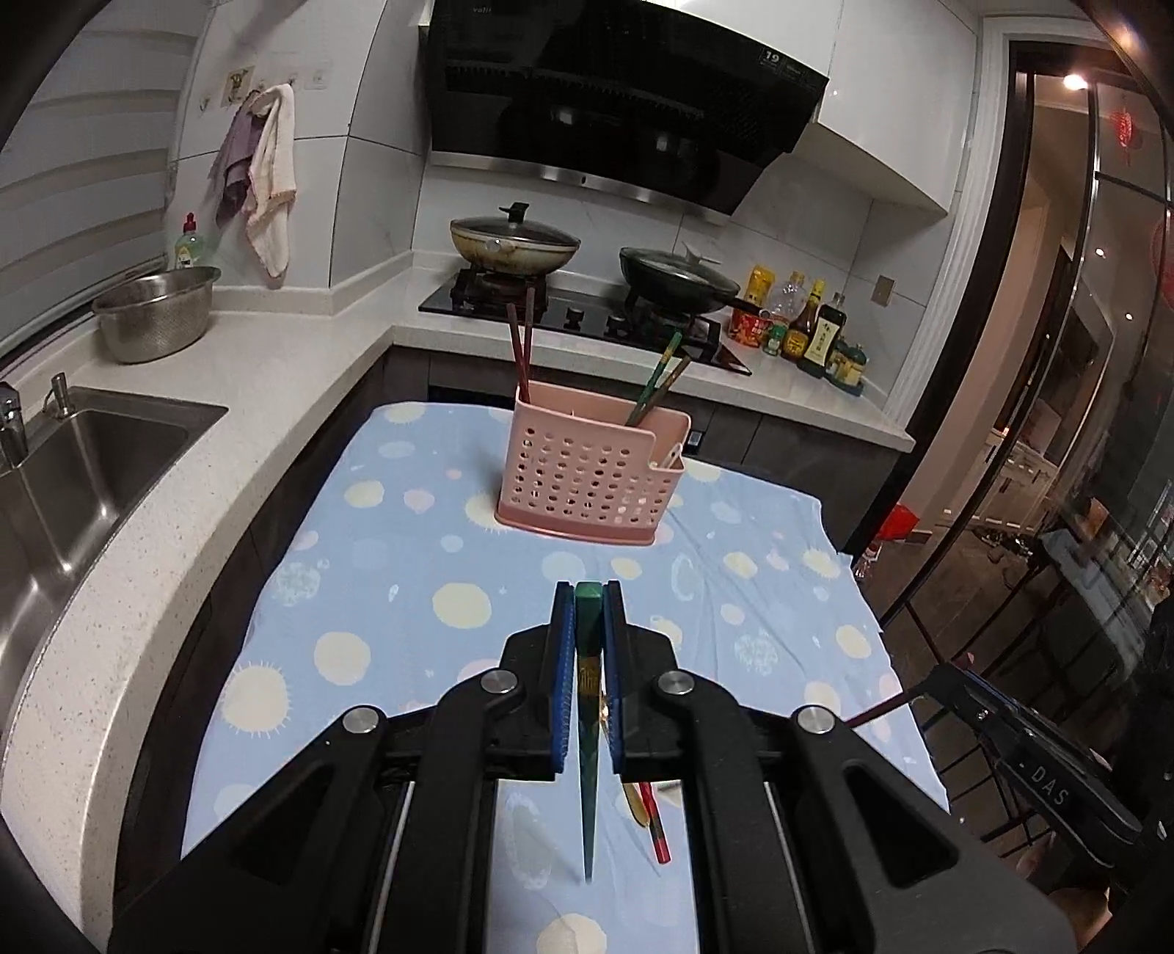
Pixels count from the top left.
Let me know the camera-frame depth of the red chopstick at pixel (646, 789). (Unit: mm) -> 276 millimeters.
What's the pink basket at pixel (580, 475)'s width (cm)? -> 17.8 centimeters.
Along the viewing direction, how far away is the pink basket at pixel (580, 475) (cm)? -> 45.3 centimeters.
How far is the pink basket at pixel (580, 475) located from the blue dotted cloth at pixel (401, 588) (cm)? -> 20.6 centimeters.
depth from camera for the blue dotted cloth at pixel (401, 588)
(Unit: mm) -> 379 millimeters.
